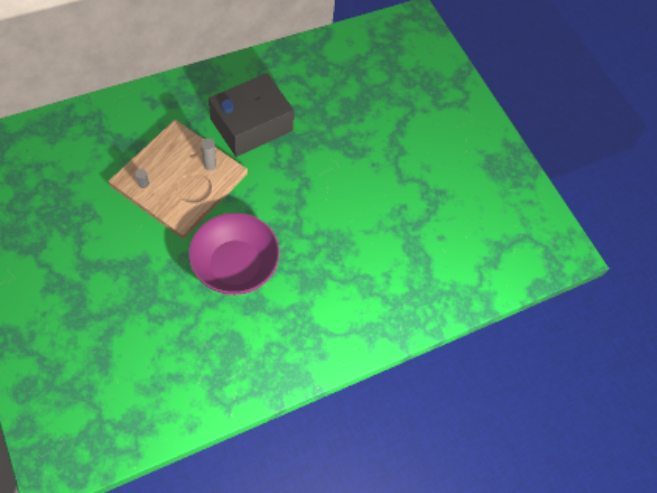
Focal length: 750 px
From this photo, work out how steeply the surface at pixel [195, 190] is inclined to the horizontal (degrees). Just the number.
1
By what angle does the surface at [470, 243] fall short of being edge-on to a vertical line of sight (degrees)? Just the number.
90
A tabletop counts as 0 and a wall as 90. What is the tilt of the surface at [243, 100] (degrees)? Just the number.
0
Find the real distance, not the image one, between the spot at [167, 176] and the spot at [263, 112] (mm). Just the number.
177
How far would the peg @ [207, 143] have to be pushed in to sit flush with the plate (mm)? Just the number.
57
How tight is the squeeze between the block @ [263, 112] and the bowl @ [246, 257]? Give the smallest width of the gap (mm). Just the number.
123
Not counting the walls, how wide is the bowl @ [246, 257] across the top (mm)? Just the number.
122
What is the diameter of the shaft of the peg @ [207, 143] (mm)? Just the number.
20
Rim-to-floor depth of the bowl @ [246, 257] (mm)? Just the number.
34
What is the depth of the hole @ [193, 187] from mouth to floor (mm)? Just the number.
6
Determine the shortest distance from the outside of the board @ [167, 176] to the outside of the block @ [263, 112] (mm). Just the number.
12
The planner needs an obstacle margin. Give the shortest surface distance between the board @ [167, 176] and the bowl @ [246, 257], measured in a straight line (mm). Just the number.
29
